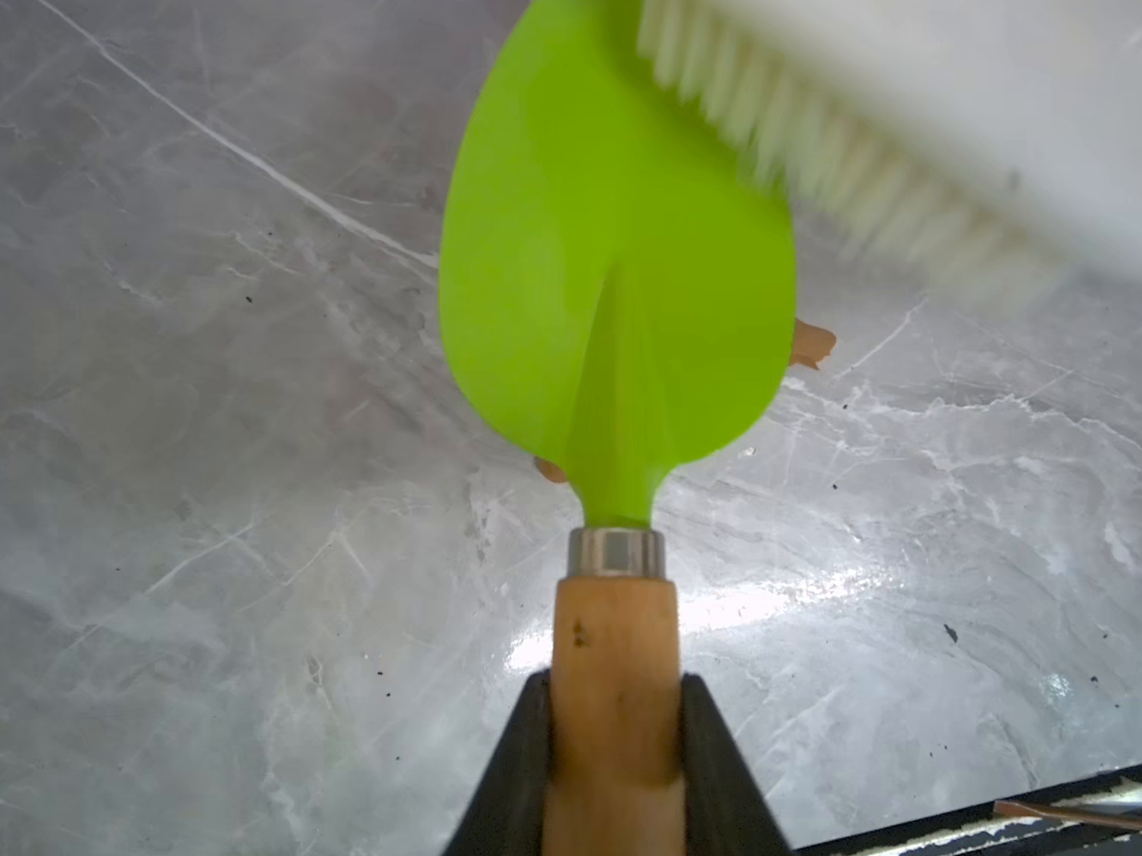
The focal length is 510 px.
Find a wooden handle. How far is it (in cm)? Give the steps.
Position in the image: (617, 785)
Endpoints: (553, 727), (678, 727)
Span in pixels = 678 - 553 = 125 px
True span ≈ 1.9 cm
Depth = focal length · true span / span in pixels = 510 · 1.9 / 125 = 7.8 cm
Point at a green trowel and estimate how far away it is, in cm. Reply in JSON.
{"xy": [617, 268], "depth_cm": 9.5}
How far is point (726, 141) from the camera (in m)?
0.092
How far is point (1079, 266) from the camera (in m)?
0.065
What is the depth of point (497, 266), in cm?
9.2
